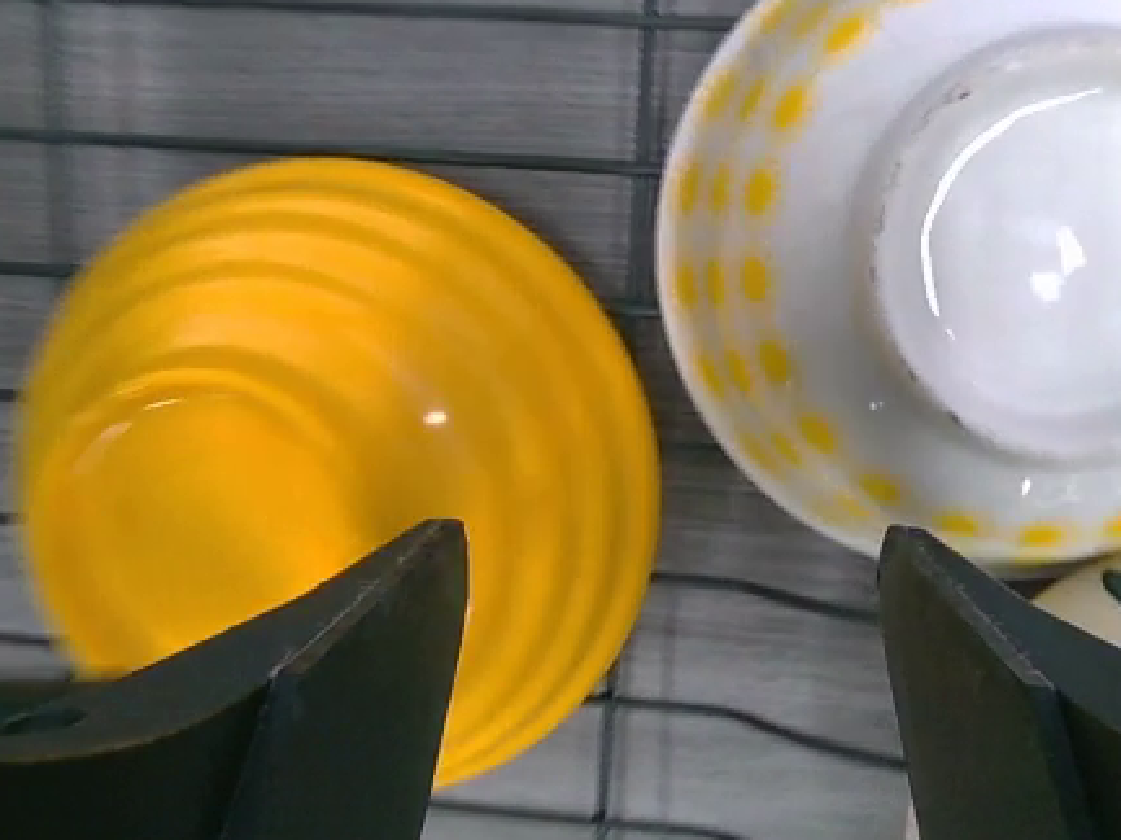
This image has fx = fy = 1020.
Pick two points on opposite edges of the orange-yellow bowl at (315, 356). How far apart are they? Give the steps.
Actual size ≈ 12.2 cm
Edges: (37, 356), (651, 547)
Size in the image = √((651 - 37)² + (547 - 356)²) = 643 px
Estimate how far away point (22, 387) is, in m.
0.231
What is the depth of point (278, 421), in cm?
16.0
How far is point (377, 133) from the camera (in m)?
0.213
